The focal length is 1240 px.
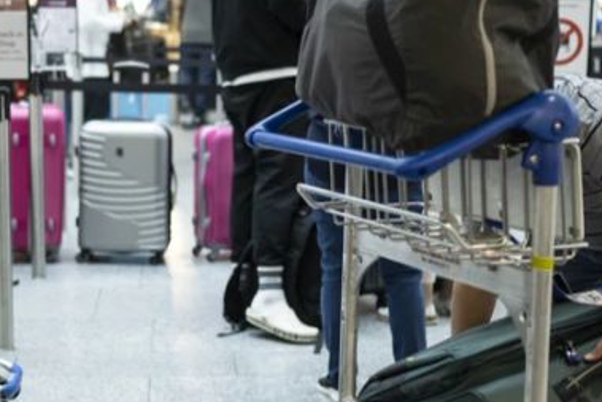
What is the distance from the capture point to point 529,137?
191 centimetres

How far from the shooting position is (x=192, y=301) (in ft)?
17.8

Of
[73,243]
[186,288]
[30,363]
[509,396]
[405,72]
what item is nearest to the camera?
[405,72]

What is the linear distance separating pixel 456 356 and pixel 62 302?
127 inches

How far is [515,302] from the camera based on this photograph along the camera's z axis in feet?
6.41

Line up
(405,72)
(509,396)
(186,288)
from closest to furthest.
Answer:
(405,72)
(509,396)
(186,288)

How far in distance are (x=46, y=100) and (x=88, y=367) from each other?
4.66 meters

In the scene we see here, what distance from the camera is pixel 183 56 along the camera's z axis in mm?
12225

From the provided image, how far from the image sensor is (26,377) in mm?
4201

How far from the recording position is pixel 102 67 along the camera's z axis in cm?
997

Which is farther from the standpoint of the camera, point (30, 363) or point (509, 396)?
point (30, 363)

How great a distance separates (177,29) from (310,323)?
37.0 ft

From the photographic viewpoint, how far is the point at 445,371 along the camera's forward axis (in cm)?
234

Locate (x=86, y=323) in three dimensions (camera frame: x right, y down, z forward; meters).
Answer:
(-0.86, 0.49, 4.95)

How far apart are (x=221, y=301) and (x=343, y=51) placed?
357cm

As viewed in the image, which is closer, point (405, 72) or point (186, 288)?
point (405, 72)

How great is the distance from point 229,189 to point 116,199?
57 centimetres

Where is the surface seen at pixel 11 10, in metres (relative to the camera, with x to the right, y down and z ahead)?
(-1.16, -0.77, 4.94)

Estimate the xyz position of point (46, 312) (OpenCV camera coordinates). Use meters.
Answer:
(-1.06, 0.46, 5.11)

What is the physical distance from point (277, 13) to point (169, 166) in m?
1.75

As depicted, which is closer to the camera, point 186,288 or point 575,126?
point 575,126

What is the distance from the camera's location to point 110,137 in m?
6.08

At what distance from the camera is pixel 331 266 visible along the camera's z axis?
3.94 metres
